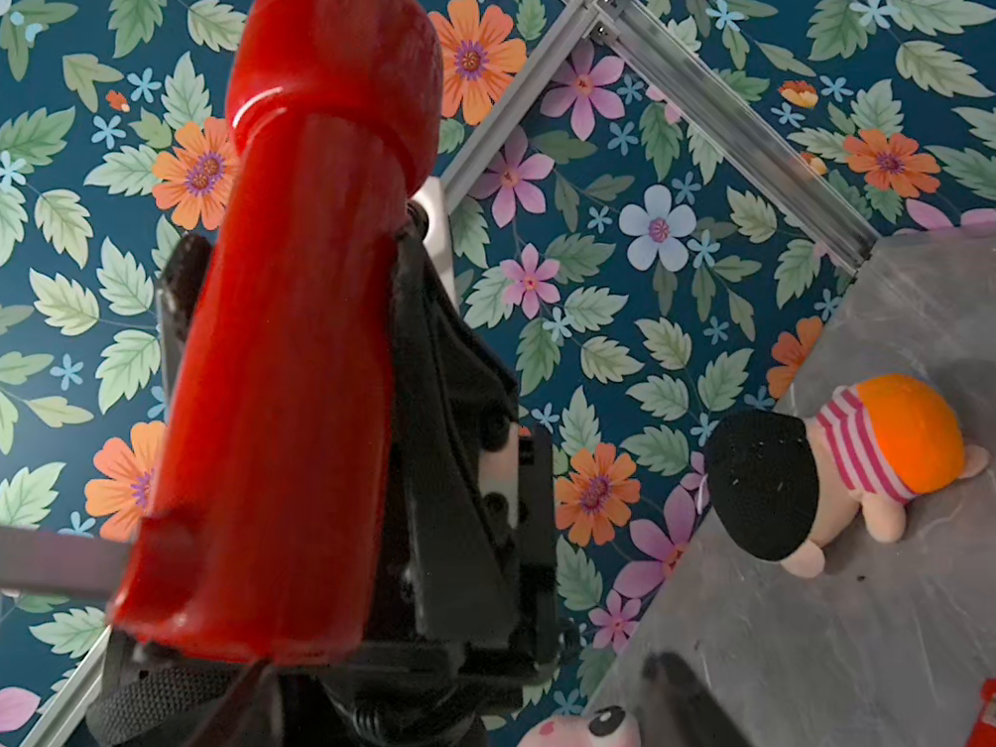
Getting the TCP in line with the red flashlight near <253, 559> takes 1 inch to the left and 1 inch up.
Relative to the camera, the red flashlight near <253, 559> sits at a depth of 4 inches.
